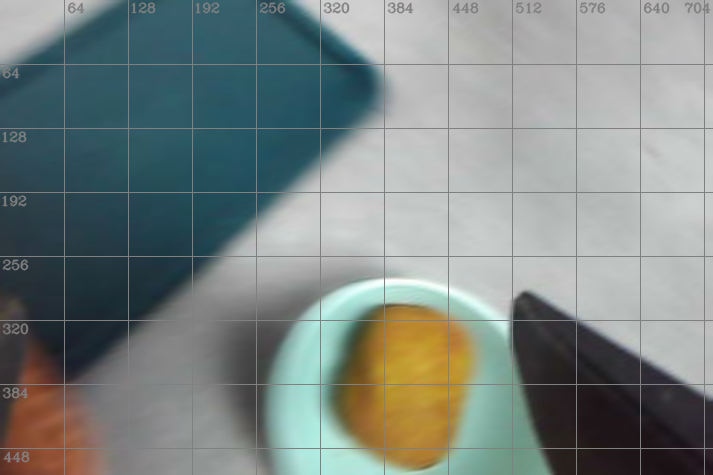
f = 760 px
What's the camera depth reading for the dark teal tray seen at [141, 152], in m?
about 0.419 m
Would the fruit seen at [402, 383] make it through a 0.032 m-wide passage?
no
